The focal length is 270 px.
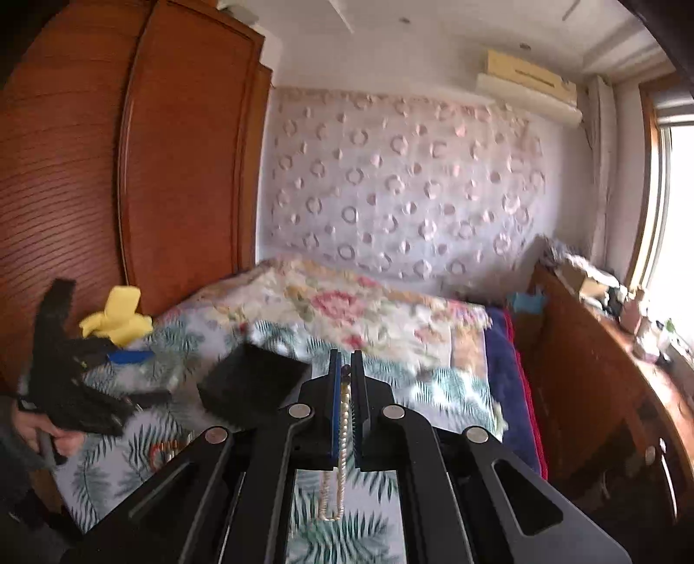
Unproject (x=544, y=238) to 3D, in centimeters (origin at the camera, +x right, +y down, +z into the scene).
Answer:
(160.0, -43.5, 168.5)

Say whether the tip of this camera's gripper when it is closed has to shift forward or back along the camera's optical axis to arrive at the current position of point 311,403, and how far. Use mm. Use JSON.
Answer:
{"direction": "back", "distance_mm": 43}

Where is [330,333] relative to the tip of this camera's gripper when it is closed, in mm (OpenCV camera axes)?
(-61, 124, 913)

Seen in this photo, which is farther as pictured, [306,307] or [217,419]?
[306,307]

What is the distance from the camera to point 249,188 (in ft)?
6.92

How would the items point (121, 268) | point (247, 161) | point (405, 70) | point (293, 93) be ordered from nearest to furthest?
point (121, 268) < point (247, 161) < point (405, 70) < point (293, 93)

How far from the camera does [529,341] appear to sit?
1527 mm

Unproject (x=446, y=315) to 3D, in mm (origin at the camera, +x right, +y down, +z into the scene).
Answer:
(514, 116, 1298)

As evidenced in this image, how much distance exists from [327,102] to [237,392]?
226.1 centimetres

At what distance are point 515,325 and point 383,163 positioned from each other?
5.053ft

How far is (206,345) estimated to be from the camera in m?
0.47

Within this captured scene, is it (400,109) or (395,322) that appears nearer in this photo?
(395,322)

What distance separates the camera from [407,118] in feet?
5.59

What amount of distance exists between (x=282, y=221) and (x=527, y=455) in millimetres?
2396

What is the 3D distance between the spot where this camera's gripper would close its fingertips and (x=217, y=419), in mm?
312

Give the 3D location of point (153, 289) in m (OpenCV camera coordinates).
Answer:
(-0.829, -0.014, 0.937)

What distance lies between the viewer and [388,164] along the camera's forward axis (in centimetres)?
189.6

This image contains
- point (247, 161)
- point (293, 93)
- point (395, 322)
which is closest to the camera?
point (395, 322)

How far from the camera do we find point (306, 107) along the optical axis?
6.132 ft

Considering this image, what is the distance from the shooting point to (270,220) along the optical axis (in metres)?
2.37

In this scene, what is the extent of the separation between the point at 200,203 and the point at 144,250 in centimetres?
37.5

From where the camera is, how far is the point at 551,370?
122.6 centimetres

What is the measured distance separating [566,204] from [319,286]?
2.04m

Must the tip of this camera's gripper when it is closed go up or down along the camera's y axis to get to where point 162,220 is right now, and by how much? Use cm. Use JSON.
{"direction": "up", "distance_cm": 34.0}

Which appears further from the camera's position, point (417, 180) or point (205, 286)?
point (417, 180)

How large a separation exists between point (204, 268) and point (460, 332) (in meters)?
1.31

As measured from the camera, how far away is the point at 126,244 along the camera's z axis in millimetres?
746
